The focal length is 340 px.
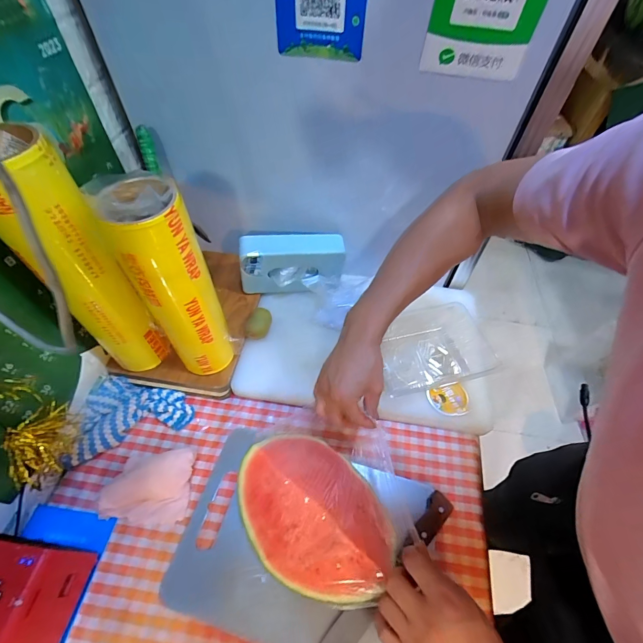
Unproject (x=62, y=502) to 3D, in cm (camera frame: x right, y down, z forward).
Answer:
(-38.6, 26.9, 50.4)

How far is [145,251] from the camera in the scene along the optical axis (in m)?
0.361

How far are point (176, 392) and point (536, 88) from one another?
69.4cm

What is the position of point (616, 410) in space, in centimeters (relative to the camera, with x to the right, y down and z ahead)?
(24.0, 7.2, 27.5)

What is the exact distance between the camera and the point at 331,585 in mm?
396

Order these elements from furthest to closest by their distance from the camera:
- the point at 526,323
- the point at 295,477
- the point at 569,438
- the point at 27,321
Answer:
1. the point at 526,323
2. the point at 569,438
3. the point at 27,321
4. the point at 295,477

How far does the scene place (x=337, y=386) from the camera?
41.5 cm

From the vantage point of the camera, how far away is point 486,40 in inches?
15.87

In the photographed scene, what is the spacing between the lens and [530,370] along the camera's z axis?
1.583 m

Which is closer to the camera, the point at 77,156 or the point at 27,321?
the point at 27,321

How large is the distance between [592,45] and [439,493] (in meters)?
0.608

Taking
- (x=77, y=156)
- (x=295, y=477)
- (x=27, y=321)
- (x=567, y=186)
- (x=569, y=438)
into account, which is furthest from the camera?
(x=569, y=438)

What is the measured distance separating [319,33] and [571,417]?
1689 millimetres

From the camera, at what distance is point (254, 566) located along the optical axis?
1.513 feet

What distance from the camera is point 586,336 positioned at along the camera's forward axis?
1.483 m

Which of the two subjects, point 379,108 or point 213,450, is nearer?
point 379,108

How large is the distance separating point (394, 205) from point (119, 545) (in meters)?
0.682

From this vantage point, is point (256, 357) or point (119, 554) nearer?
point (119, 554)

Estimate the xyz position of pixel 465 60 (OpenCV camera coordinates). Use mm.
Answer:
(178, -324, 420)

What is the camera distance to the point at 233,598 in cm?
44.0

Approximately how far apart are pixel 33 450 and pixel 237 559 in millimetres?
299

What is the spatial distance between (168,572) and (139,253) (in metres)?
0.423

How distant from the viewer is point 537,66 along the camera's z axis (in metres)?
0.418
